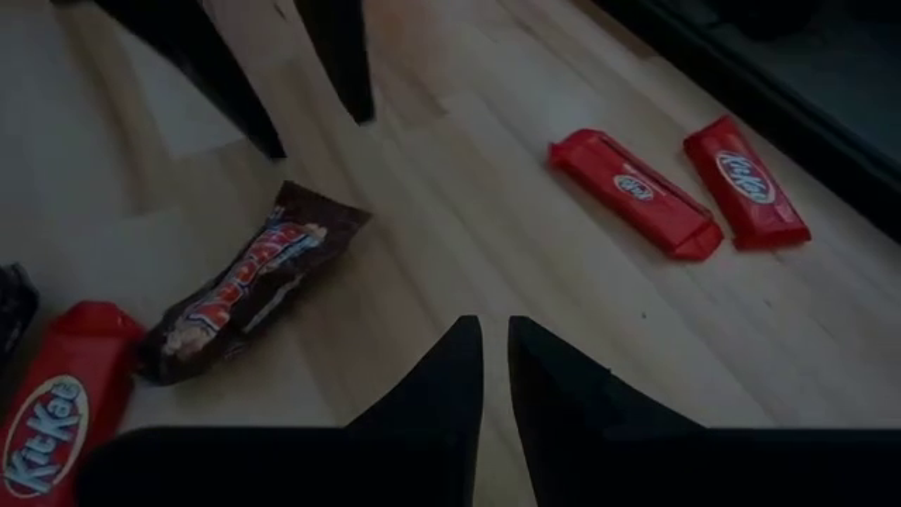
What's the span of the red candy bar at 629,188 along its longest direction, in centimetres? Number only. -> 9
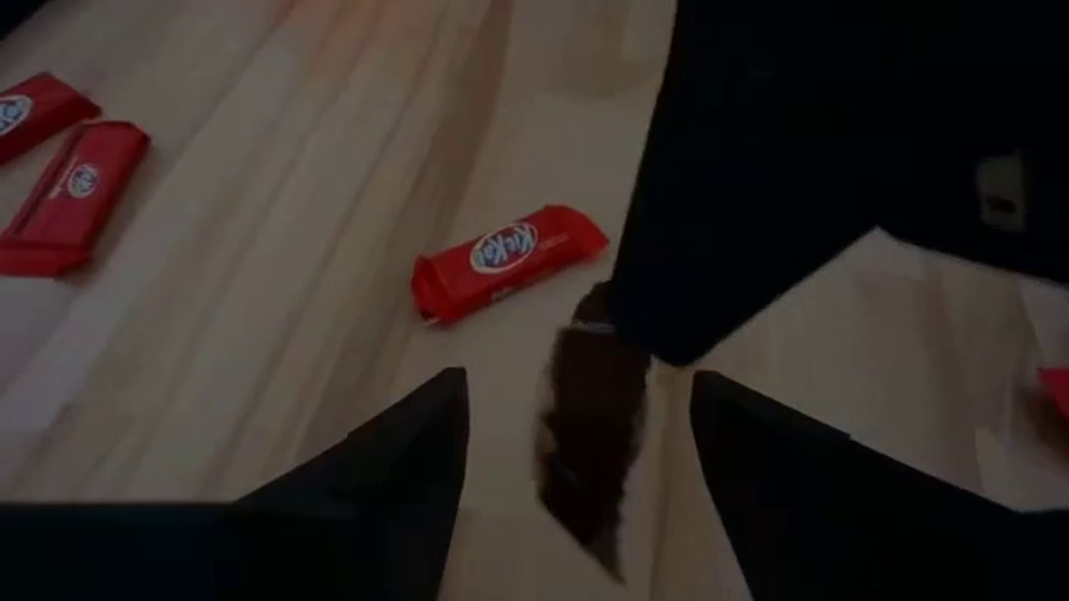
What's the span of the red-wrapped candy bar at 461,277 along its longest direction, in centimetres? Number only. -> 9
